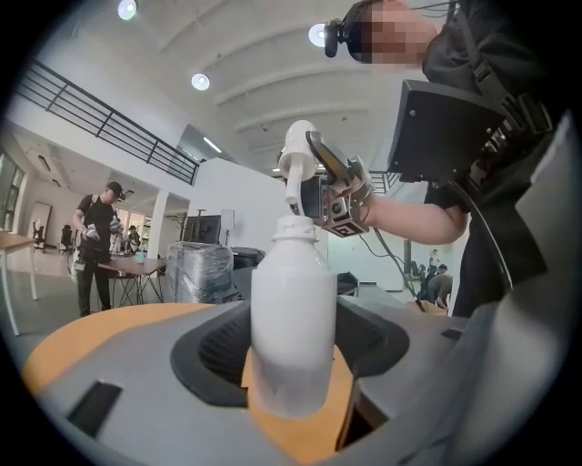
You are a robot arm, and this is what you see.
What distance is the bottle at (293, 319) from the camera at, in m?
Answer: 0.069 meters.
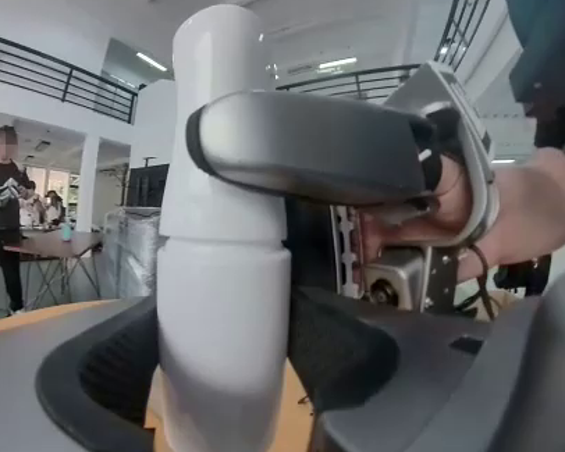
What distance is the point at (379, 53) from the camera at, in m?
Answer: 5.351 meters.
